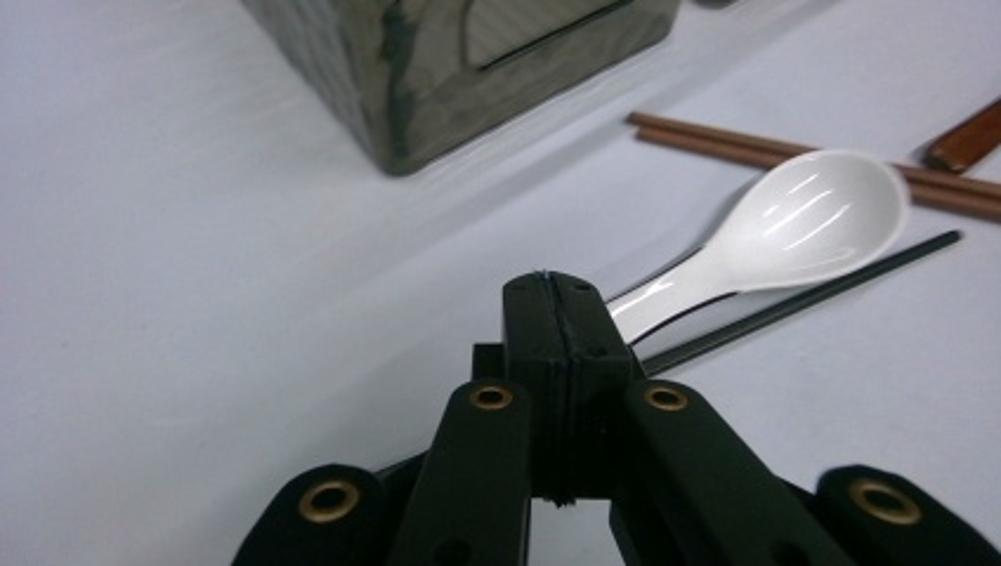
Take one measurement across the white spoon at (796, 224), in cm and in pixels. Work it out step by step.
Actual size ≈ 10.0 cm
Opposite edges: (621, 295), (902, 182)
Size in the image = √((902 − 621)² + (295 − 182)²) = 303 px
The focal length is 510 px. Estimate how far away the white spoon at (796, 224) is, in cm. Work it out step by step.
Depth = focal length × actual size / size in the image = 510 × 10.0 / 303 = 16.8 cm
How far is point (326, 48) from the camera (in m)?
0.16
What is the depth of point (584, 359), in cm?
7.4
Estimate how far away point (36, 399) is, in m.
0.15
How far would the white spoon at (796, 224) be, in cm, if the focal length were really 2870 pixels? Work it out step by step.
Depth = focal length × actual size / size in the image = 2870 × 10.0 / 303 = 94.7 cm
